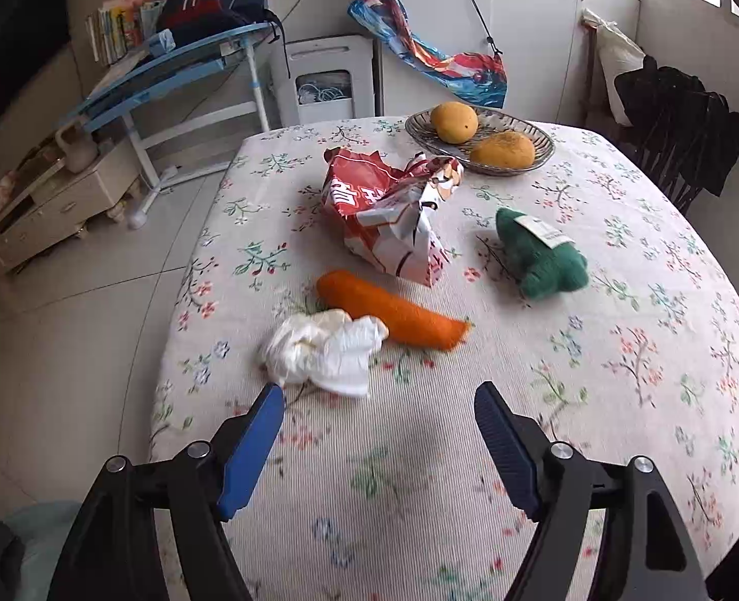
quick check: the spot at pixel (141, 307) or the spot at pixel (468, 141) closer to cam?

The spot at pixel (468, 141)

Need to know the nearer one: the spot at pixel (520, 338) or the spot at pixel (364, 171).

The spot at pixel (520, 338)

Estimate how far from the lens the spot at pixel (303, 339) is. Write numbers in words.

Five inches

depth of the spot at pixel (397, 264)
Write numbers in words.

Six inches

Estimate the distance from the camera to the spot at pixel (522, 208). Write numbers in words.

Nine inches

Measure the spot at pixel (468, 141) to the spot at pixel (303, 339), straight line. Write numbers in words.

Eleven inches

